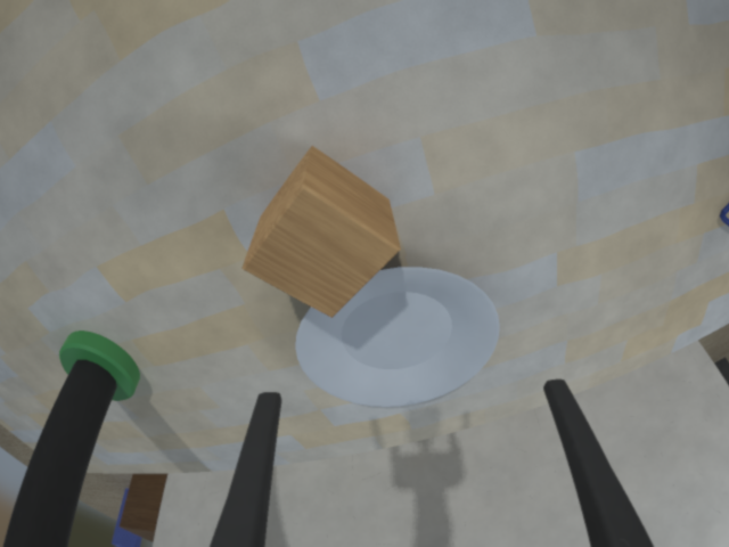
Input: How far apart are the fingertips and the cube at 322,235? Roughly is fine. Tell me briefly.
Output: Roughly 10 cm.
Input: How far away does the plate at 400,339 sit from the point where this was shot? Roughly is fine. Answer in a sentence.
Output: The camera is 31 cm from the plate at 400,339.
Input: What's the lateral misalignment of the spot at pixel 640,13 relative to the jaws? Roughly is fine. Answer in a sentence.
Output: My estimate is 16 cm right.
